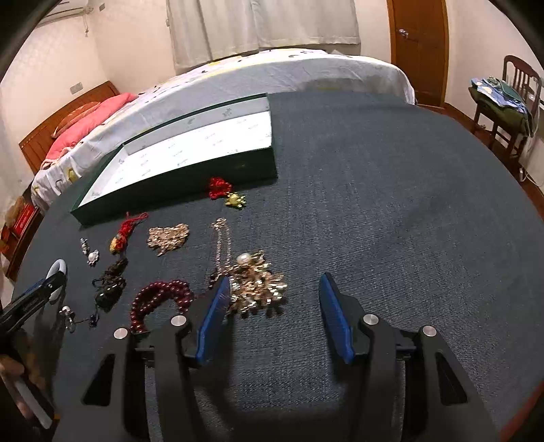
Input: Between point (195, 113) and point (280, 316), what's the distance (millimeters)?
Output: approx 364 mm
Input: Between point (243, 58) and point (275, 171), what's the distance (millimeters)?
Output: approx 1329 mm
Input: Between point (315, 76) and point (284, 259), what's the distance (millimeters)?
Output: approx 529 mm
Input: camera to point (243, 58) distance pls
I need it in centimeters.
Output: Looks like 100.3 cm.
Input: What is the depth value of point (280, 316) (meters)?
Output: Close to 0.118 m.
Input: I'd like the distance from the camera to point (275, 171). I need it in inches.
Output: Maybe 7.7 in.
